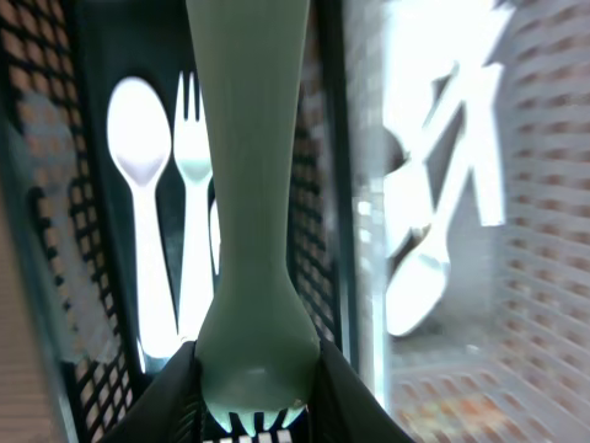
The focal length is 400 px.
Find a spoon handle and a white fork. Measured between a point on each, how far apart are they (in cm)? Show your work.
Spoon handle: at (155, 302), depth ≈ 23.8 cm
White fork: at (191, 142), depth ≈ 21.9 cm
Offset across the image ≈ 9.4 cm
Depth offset = 23.8 − 21.9 = 1.9 cm
Straight-line distance = √(offset across the image² + depth offset²) = √(9.4² + 1.9²) = 9.6 cm
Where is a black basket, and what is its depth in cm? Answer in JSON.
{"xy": [60, 71], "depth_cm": 18.3}
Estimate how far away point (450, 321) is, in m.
0.265
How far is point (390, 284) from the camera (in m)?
0.255
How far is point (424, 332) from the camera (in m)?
0.264
